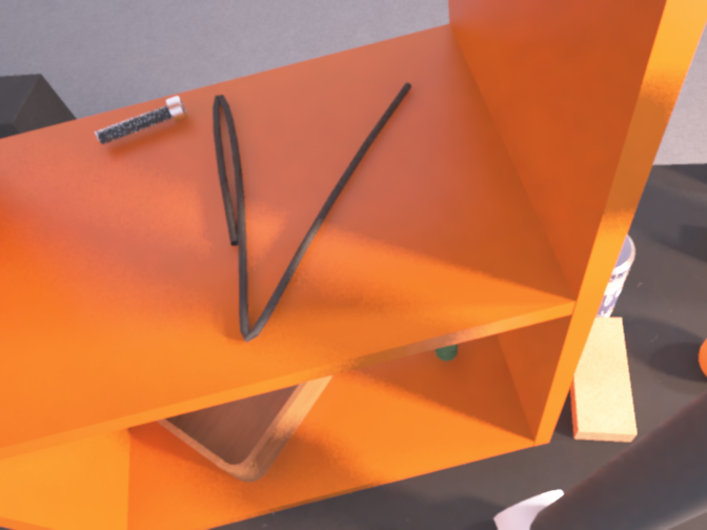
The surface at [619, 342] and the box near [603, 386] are 5.6 centimeters apart.
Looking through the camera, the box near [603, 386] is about 59.8 centimeters away.
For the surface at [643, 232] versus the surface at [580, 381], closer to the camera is the surface at [580, 381].
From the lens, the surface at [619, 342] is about 62.0 centimeters away.
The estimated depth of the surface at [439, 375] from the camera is 65.1 centimeters.
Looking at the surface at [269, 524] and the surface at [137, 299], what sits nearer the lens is the surface at [137, 299].
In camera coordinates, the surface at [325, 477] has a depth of 61.5 centimeters.
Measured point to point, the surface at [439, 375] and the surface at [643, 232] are 32.5 centimeters apart.
